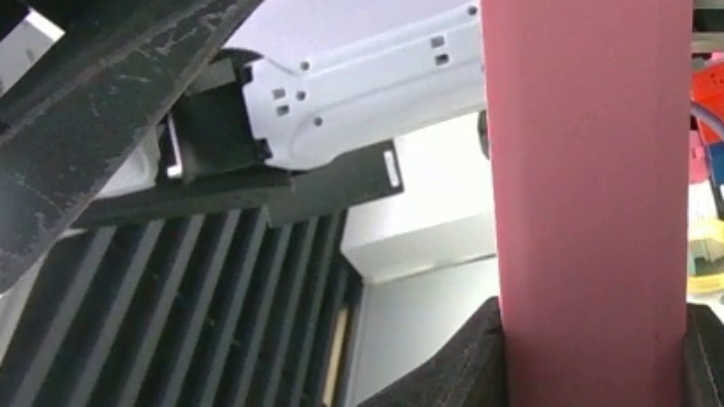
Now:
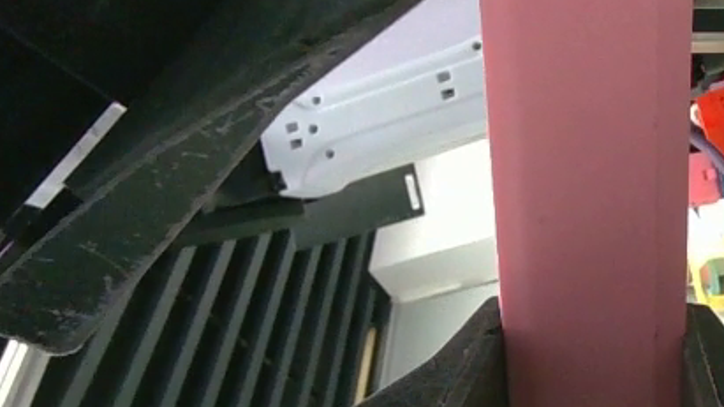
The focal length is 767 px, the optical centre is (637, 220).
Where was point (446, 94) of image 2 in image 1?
[440, 59]
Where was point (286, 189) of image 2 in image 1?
[272, 158]
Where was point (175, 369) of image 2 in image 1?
[141, 350]
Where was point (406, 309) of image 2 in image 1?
[377, 290]
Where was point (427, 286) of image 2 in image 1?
[399, 266]
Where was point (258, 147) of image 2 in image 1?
[240, 115]
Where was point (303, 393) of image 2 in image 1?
[274, 375]
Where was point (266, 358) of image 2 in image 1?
[235, 339]
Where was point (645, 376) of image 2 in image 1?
moved
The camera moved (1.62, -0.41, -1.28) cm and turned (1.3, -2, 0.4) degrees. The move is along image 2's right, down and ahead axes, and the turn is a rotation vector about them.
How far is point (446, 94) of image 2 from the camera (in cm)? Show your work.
Same point in image 1: (440, 59)
Lens distortion: small
Without the rotation = (440, 59) rotated by (-1.3, 2, -0.4) degrees = (468, 80)
Parallax in x = 468 - 446 = 22 px
Pixels from centre = 468 - 637 = -169 px
Depth = (focal length × move right - pixels from centre × move ahead) / parallax = (767 × 1.62 - (-169) × (-1.28)) / 22 = (1242.54 - 216.32) / 22 = 1026.22 / 22 = 46.6 cm
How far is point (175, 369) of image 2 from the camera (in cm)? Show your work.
Same point in image 1: (141, 350)
Lens distortion: small
Without the rotation = (141, 350) rotated by (-1.3, 2, -0.4) degrees = (177, 368)
Parallax in x = 177 - 175 = 2 px, too small to triangulate
Depth ≈ 307.6 cm
